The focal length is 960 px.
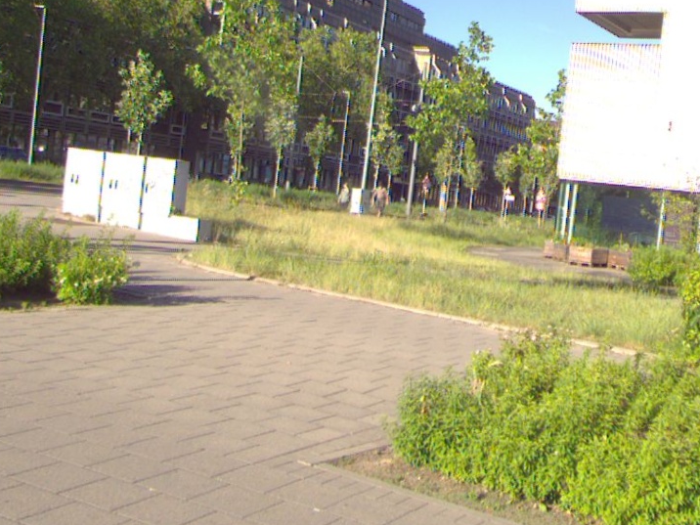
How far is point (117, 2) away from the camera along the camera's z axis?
7098 centimetres

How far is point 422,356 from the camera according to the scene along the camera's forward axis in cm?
804

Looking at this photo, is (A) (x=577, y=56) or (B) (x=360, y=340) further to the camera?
(A) (x=577, y=56)

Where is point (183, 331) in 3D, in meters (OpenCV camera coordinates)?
(-1.34, 0.54, 8.15)

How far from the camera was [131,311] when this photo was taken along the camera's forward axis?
9.02 metres

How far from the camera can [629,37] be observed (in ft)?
125

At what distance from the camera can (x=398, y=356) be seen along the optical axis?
26.2 feet

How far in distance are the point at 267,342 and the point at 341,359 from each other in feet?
2.32

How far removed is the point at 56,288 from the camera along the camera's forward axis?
362 inches

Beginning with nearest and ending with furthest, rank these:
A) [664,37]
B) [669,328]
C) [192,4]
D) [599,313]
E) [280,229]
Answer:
[669,328], [599,313], [280,229], [664,37], [192,4]

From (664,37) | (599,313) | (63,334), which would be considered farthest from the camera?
(664,37)

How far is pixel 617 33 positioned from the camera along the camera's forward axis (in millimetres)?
37503

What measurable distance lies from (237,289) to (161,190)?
888 centimetres

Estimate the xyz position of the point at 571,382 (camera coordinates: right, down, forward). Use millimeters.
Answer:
(1333, 695, 5709)

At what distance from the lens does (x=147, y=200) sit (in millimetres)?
19668

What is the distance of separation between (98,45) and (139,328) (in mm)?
66185

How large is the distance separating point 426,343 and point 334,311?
163 centimetres

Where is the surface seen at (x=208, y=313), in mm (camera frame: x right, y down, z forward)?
(-1278, 443, 9204)

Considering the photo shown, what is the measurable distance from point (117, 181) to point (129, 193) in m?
0.39

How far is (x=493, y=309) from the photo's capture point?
35.0 feet

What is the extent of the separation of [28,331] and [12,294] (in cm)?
154

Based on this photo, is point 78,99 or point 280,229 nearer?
point 280,229
